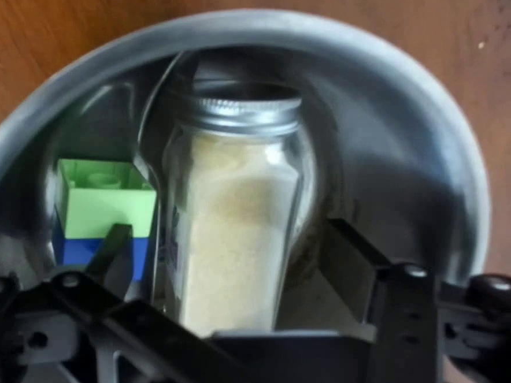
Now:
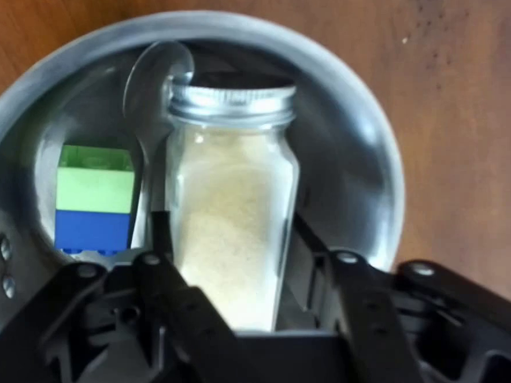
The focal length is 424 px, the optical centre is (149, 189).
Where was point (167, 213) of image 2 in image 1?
moved
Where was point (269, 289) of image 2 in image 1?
moved
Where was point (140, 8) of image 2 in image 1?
[188, 13]
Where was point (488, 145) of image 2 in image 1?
out of view
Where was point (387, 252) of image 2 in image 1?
hidden
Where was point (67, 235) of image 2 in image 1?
hidden
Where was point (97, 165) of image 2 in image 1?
moved
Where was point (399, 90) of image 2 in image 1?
[472, 100]
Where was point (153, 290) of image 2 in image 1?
on the gripper
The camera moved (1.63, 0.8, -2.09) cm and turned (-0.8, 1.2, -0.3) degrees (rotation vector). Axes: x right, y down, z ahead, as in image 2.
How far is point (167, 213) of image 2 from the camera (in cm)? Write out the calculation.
Same point in image 1: it moved, so can't triangulate
Estimated depth ≈ 15.7 cm
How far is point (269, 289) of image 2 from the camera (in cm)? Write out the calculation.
Same point in image 1: it moved, so can't triangulate
Estimated depth ≈ 15.4 cm
